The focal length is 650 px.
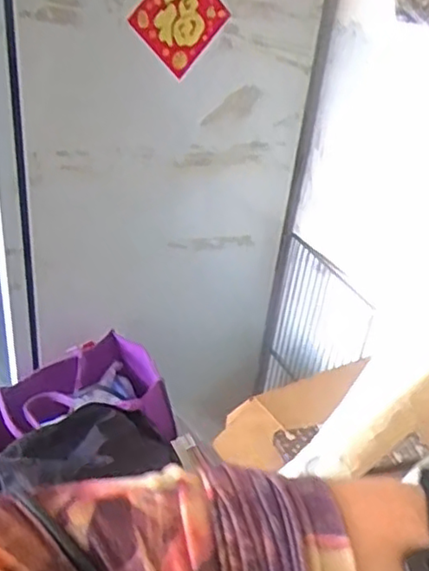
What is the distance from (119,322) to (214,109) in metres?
0.439

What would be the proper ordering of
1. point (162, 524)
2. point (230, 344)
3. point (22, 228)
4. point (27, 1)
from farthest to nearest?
1. point (230, 344)
2. point (22, 228)
3. point (27, 1)
4. point (162, 524)

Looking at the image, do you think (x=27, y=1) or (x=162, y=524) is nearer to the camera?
(x=162, y=524)

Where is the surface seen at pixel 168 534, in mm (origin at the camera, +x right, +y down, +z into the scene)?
(-16, 88, 221)

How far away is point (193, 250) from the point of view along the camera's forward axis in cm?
124.3

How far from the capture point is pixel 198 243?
1.261 m

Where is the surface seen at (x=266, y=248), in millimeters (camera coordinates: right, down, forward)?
(104, -70, 1338)

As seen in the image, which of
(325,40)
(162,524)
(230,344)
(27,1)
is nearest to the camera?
(162,524)

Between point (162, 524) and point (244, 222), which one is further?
point (244, 222)

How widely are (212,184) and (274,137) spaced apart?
140 millimetres

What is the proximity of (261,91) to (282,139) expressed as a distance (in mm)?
94

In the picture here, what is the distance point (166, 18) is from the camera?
102.7cm

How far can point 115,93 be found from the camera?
1.028 metres

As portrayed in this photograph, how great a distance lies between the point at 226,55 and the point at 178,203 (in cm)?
24.8

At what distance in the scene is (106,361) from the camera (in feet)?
3.863

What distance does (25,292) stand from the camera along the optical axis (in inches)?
45.62

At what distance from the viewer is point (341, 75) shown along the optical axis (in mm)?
1200

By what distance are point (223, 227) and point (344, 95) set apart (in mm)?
311

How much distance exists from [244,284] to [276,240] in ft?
0.375

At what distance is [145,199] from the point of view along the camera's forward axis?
114.5 cm

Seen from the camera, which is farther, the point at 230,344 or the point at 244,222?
the point at 230,344

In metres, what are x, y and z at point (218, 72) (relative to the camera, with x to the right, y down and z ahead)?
(0.006, -0.336, 1.110)

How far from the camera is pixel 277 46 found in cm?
113.8
